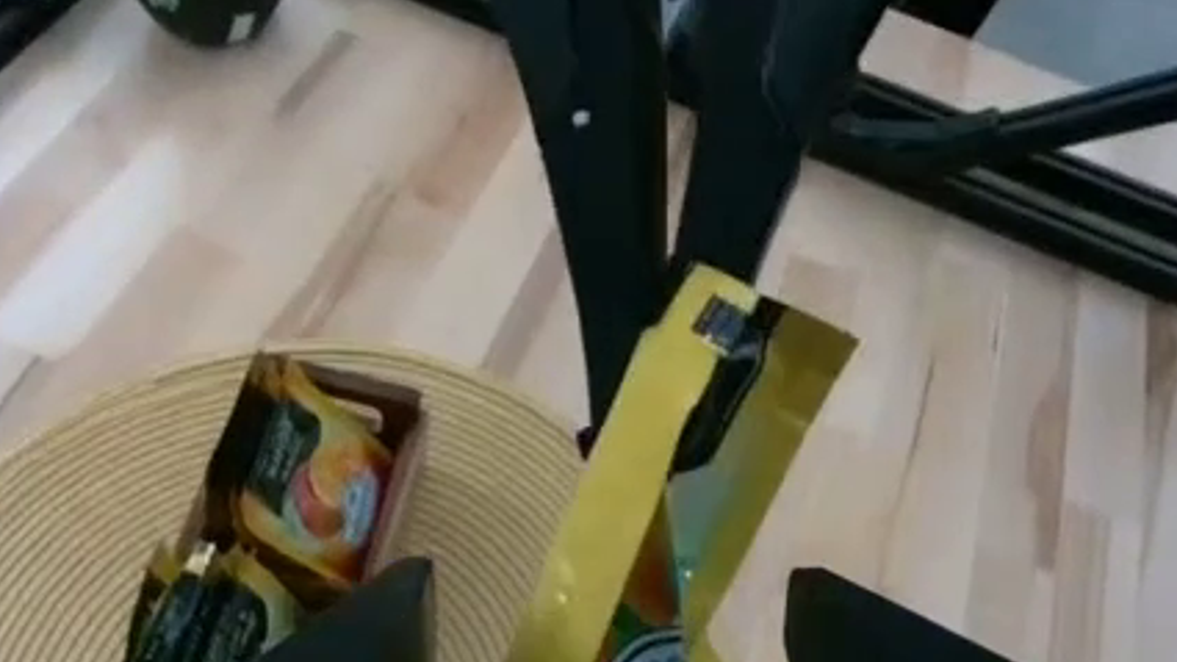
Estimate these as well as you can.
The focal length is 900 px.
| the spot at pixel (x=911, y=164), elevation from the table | 22 millimeters |
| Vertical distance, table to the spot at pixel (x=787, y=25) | 329 millimeters |
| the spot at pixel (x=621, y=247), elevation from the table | 308 millimeters |
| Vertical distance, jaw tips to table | 281 millimeters |
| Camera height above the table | 384 millimeters |
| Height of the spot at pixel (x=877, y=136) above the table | 25 millimeters |
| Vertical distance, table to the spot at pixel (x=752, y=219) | 315 millimeters |
